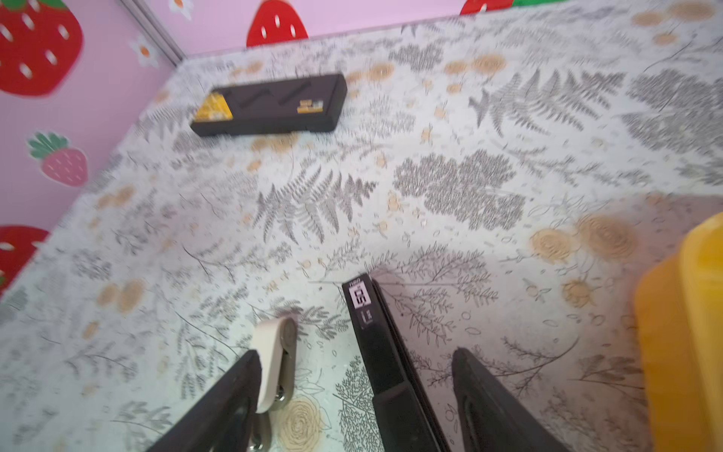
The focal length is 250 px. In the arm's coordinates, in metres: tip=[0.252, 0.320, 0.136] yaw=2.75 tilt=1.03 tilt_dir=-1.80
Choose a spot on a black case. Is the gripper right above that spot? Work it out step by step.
Black case: pixel (295, 104)
Going straight down, the gripper lands at: (390, 372)
Offset right in the image ≈ -0.110 m
Offset up in the image ≈ 0.309 m
Image right, in the arm's axes = (cos(yaw), sin(yaw)) = (cos(2.75), sin(2.75)) = (-0.924, 0.382)
Image up, in the arm's axes = (-sin(yaw), cos(yaw)) = (-0.382, -0.924)
Move = offset right · image right + offset up · image up = -0.110 · (-0.924, 0.382) + 0.309 · (-0.382, -0.924) = (-0.016, -0.328) m
Goal = tip + move = (0.252, 0.320) + (-0.016, -0.328) = (0.236, -0.008) m
Length of the move = √((-0.016)² + (-0.328)²) = 0.328 m
Lined up (within 0.02 m)? 0.328 ≥ 0.02, so no
